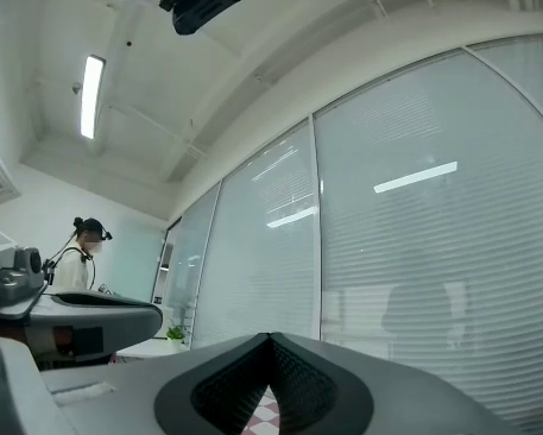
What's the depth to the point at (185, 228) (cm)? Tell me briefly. The point at (185, 228) lies at roughly 207.3 cm from the camera.
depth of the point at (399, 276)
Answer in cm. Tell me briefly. The point at (399, 276) sits 45.7 cm from the camera.
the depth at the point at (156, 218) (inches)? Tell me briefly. From the viewpoint of this photo, the point at (156, 218) is 118.0 in away.
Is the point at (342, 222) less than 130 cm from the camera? Yes
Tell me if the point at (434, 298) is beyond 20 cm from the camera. Yes
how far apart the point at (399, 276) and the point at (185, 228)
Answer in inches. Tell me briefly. The point at (399, 276) and the point at (185, 228) sit about 85.1 in from each other.
